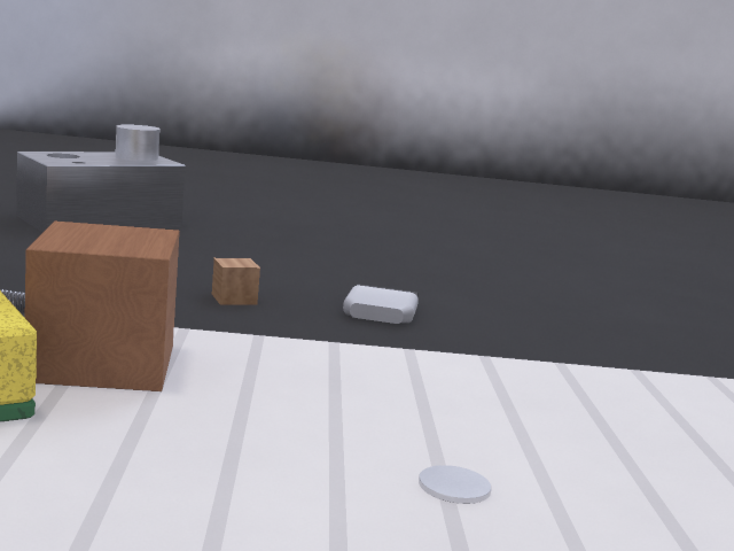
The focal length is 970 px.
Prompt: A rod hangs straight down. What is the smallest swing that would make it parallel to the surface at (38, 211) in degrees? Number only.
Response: 0

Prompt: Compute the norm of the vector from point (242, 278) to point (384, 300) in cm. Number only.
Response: 7.3

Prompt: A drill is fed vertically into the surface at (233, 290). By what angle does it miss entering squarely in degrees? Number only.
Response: 90

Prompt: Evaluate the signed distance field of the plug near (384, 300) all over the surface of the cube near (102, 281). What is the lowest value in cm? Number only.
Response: 10.5

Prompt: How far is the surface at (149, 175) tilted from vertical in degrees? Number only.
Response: 0

